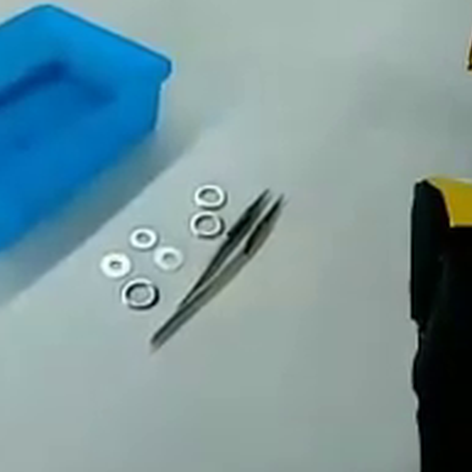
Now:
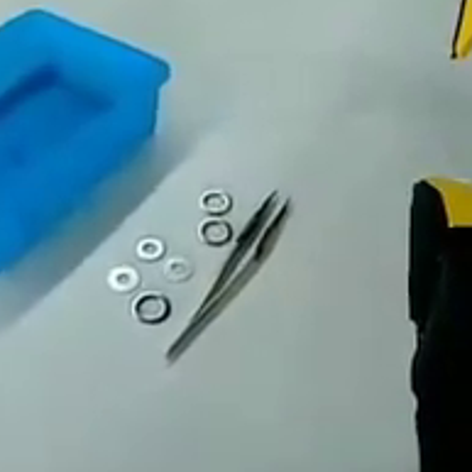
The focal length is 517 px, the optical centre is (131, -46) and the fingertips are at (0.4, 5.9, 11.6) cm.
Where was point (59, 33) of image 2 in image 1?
[68, 27]
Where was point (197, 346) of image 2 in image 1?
[184, 333]
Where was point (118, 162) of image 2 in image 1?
[118, 154]
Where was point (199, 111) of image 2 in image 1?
[200, 108]
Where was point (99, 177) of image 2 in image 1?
[98, 167]
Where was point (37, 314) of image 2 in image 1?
[32, 296]
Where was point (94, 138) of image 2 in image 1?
[96, 129]
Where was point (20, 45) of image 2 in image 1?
[30, 38]
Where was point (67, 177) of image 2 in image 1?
[68, 165]
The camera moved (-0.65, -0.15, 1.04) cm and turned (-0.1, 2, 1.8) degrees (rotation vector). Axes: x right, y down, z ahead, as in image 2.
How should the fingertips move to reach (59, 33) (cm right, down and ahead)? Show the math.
In image 1: (68, 27)
Lens distortion: small
Corrected for the turn = (68, 27) rotated by (0.1, -2, -1.8) degrees = (52, 29)
Disparity in x = 52 - 59 = -7 px, too small to triangulate
Estimated depth ≈ 36.3 cm
Right of the camera = (x - centre x) · depth / focal length = (59 - 131) · 36.3 / 517 = -5.1 cm
Down from the camera = (y - centre y) · depth / focal length = (33 - (-46)) · 36.3 / 517 = 5.5 cm
From the fingertips = (right, down, depth) - fingertips = (-5.1, 5.5, 36.3) - (0.4, 5.9, 11.6) = (-5.5, -0.4, 24.7) cm
Between the fingers? no
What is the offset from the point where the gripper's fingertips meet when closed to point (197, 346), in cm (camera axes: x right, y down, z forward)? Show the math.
In image 1: (184, 333)
Lens distortion: too large to triangulate
Estimated depth ≈ 18.6 cm
Right of the camera ≈ 3.0 cm
Down from the camera ≈ 18.1 cm
From the fingertips = (right, down, depth) - fingertips = (3.0, 18.1, 18.6) - (0.4, 5.9, 11.6) = (2.6, 12.2, 7.0) cm
Between the fingers? no
